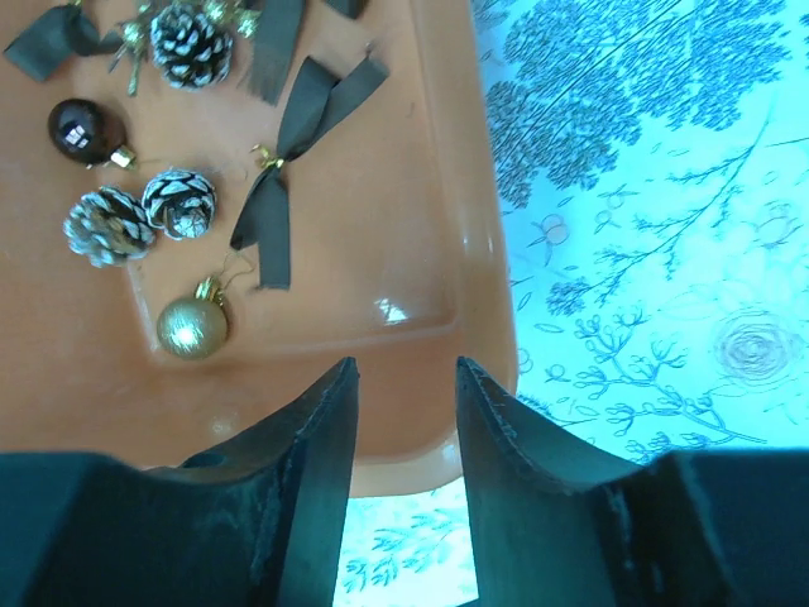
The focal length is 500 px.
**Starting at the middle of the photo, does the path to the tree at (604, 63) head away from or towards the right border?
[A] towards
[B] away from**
A

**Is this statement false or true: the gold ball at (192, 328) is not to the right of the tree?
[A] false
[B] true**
B

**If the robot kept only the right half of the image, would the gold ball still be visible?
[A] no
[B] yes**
A

